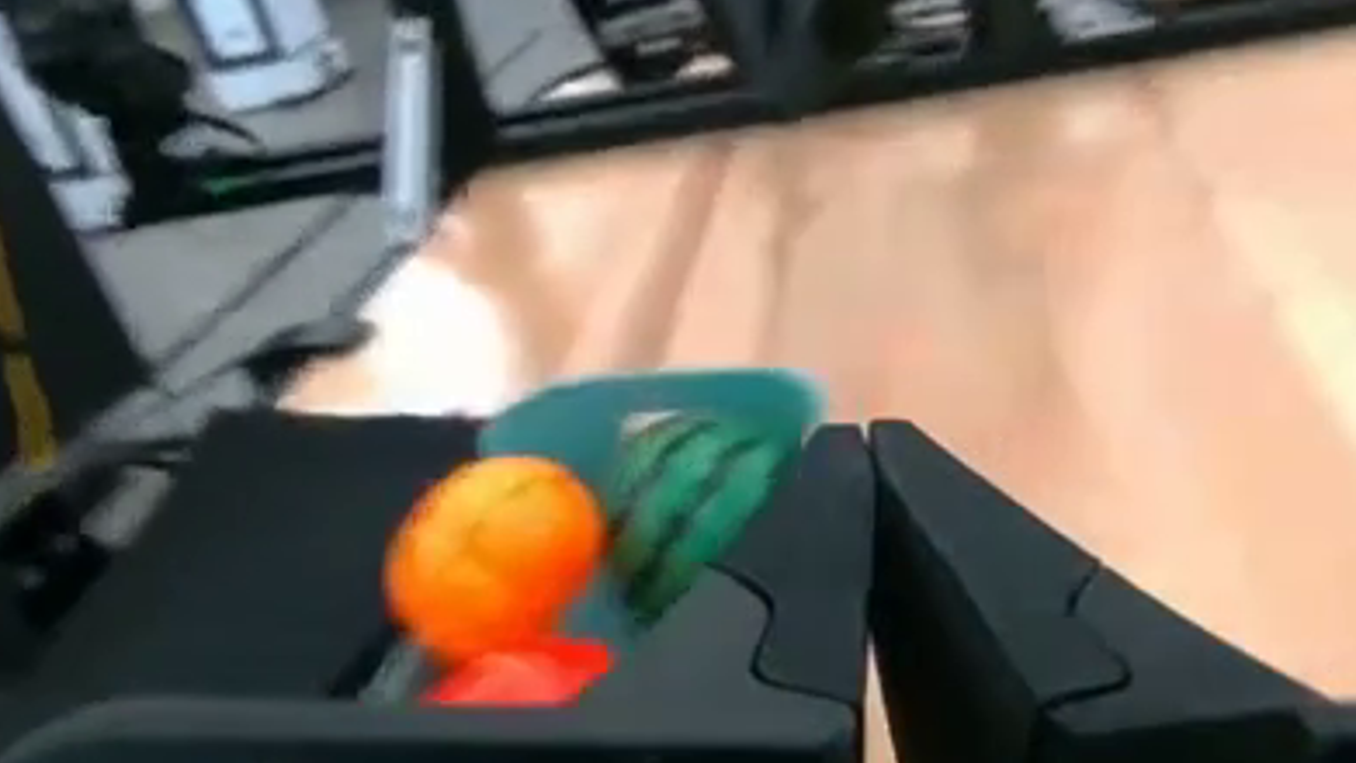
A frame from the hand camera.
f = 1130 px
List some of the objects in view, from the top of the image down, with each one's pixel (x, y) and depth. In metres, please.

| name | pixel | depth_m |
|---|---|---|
| green striped toy watermelon | [684, 490] | 0.292 |
| orange ball | [490, 560] | 0.264 |

